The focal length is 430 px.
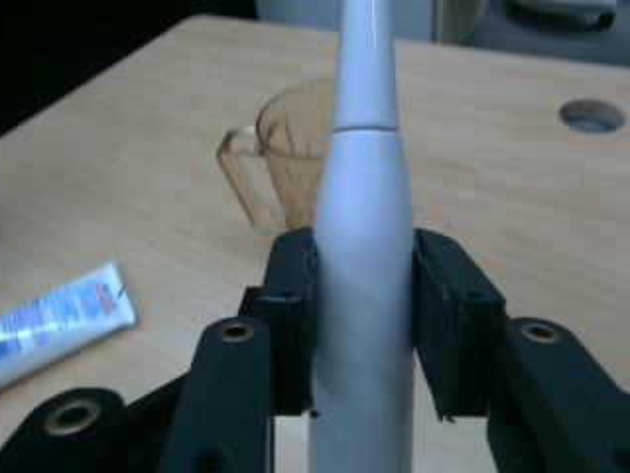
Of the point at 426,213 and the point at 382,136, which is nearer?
the point at 382,136

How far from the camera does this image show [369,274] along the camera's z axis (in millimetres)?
89

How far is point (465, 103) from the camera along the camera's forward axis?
1.279ft

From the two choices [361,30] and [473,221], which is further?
[473,221]

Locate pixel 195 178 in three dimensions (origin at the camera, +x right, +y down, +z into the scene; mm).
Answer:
(-105, -51, 379)

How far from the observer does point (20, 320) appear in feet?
0.89

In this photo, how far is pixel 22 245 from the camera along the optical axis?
0.36 m

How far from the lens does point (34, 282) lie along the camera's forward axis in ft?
1.07

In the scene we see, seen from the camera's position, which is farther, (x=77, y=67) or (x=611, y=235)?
(x=77, y=67)

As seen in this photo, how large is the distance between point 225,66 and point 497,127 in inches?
12.76

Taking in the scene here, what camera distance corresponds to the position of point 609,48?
1.39m

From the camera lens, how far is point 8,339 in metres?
0.26

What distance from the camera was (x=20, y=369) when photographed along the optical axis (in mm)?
263

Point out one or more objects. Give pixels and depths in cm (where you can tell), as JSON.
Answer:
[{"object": "white electric toothbrush", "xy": [361, 245], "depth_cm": 8.9}, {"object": "amber see-through mug", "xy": [288, 160]}]

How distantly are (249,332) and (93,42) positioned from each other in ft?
4.85

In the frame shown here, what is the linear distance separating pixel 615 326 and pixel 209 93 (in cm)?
42.9

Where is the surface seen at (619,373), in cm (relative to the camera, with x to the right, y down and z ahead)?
(15.7, 7.1, 21.6)
